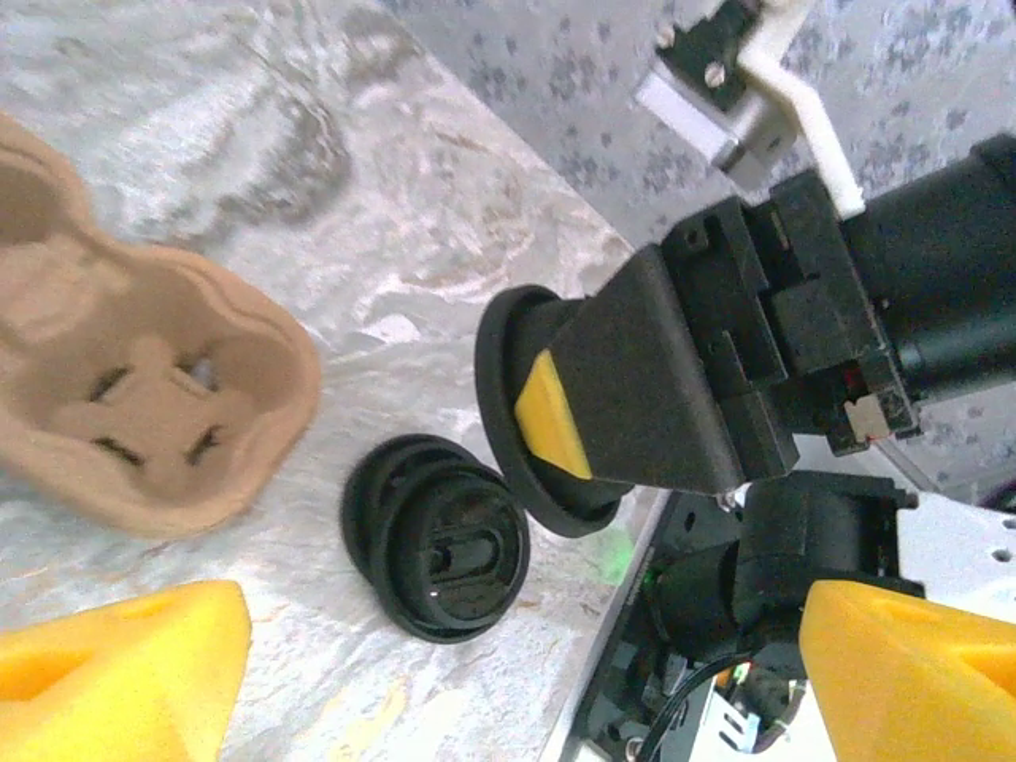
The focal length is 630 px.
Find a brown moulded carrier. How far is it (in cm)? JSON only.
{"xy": [161, 384], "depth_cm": 27.2}
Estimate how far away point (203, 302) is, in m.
0.260
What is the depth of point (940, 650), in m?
0.068
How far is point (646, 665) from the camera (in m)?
0.354
